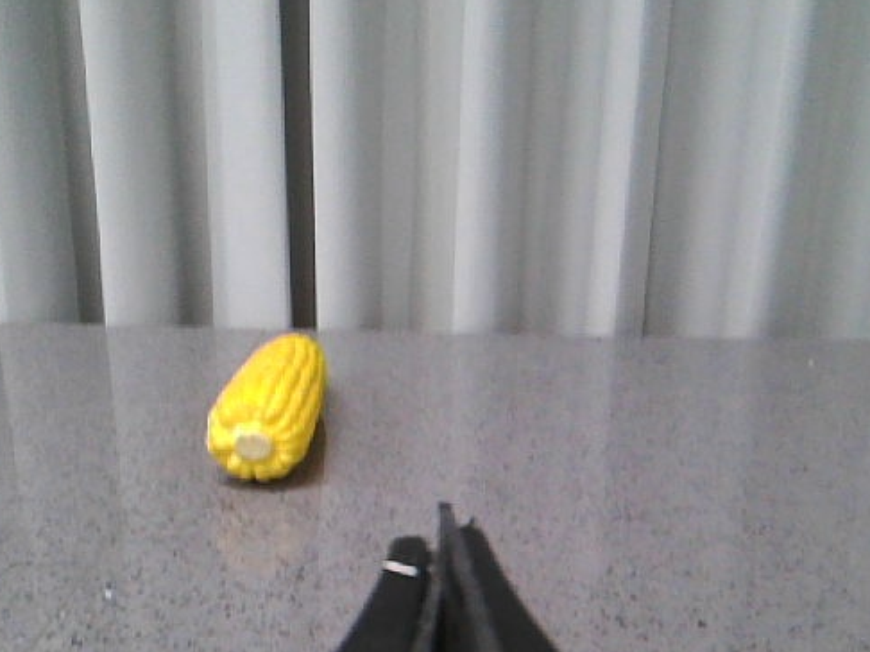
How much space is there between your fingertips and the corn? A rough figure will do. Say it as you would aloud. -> thirty-two centimetres
